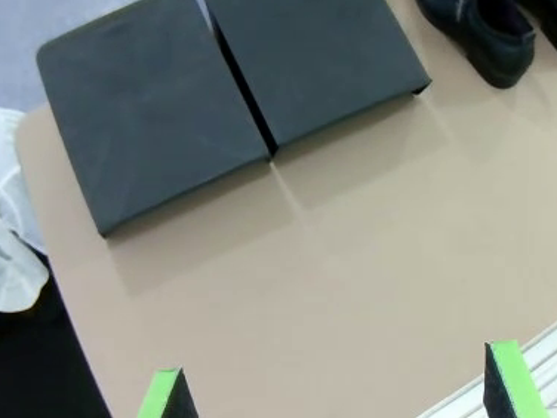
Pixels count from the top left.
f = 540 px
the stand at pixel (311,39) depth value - 0.637 m
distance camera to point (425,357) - 0.572 m
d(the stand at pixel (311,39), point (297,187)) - 0.183 m
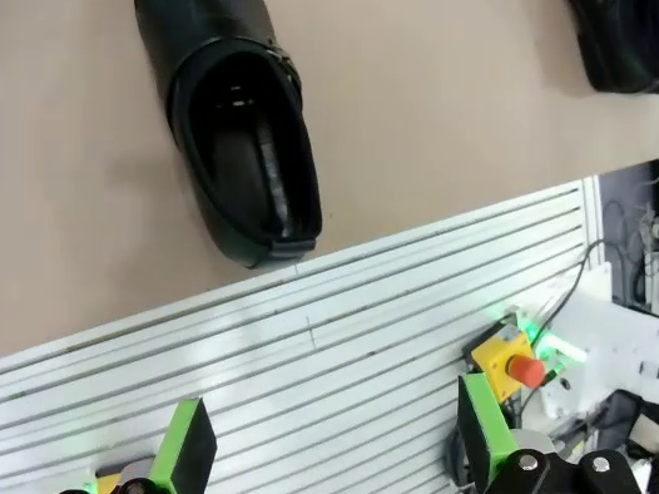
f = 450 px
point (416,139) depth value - 0.368 m
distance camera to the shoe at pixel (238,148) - 0.258 m
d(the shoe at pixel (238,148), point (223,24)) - 0.073 m
